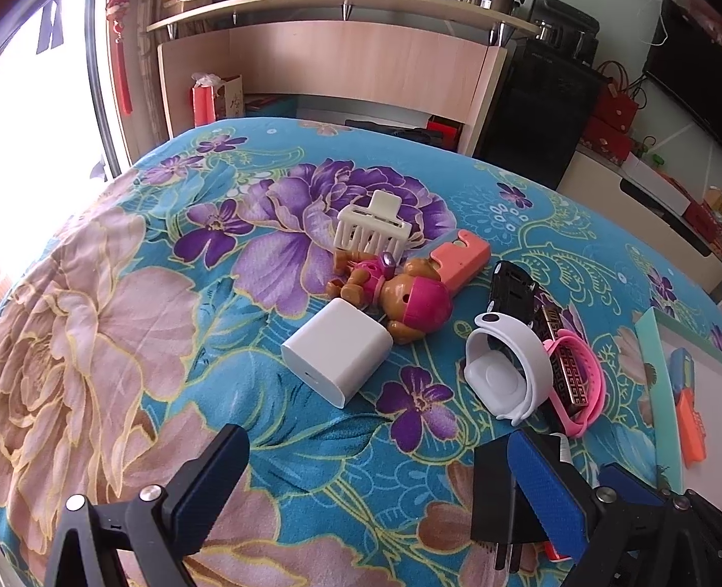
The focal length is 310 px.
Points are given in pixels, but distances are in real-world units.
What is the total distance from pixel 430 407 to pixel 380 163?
0.27 meters

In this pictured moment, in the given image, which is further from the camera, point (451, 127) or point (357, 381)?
point (451, 127)

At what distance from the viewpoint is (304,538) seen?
0.349 feet

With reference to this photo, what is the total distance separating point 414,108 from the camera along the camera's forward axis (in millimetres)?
1213

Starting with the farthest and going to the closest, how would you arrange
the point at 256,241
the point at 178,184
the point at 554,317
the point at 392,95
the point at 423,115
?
the point at 423,115, the point at 392,95, the point at 178,184, the point at 256,241, the point at 554,317

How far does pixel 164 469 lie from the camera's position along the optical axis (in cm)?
11.7

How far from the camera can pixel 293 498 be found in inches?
4.72

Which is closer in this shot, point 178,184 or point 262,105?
point 178,184

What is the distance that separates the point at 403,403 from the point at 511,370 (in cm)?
7.1

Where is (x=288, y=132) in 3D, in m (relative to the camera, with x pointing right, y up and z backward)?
(-0.098, 0.219, -0.374)

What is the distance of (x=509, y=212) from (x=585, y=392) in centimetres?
20.4

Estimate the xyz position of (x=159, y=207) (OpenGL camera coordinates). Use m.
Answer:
(-0.190, 0.087, -0.243)

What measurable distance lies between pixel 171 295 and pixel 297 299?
91 millimetres

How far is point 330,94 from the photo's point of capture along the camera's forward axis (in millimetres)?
1259

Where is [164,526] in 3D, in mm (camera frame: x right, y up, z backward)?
(-51, -56, -50)

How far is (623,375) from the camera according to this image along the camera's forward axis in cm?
18.4

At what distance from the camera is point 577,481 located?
0.200 feet

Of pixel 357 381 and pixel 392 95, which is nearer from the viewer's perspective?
pixel 357 381

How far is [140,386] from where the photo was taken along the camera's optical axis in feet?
0.47

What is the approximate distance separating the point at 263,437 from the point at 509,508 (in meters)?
0.12

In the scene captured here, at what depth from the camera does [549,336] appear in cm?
18.3

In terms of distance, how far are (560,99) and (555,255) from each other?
3.390 ft

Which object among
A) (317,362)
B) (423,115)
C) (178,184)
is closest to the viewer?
(317,362)
